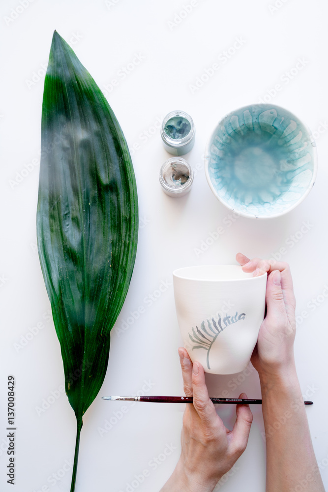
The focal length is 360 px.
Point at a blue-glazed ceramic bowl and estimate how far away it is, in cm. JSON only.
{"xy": [261, 161], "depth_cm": 38.5}
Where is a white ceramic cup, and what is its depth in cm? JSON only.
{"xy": [219, 315], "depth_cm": 29.5}
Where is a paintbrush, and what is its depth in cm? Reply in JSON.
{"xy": [187, 400], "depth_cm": 34.5}
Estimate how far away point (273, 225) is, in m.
0.398
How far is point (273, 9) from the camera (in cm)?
39.8
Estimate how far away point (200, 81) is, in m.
0.401
